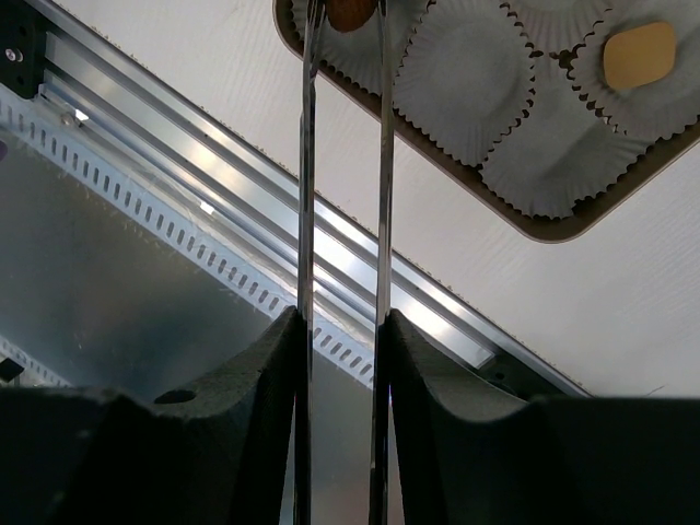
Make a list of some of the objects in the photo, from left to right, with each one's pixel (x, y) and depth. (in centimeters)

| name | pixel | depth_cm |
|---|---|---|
| black plastic bracket | [10, 370] | 61.4 |
| perforated metal strip | [35, 373] | 60.1 |
| aluminum rail | [133, 109] | 32.1 |
| perforated metal strip | [174, 226] | 36.7 |
| paper baking cup | [356, 55] | 22.5 |
| paper baking cup | [465, 78] | 22.0 |
| paper baking cup | [551, 25] | 19.0 |
| paper baking cup | [561, 154] | 21.8 |
| brown tray | [586, 212] | 21.0 |
| beige candy | [644, 55] | 19.3 |
| paper baking cup | [664, 108] | 19.5 |

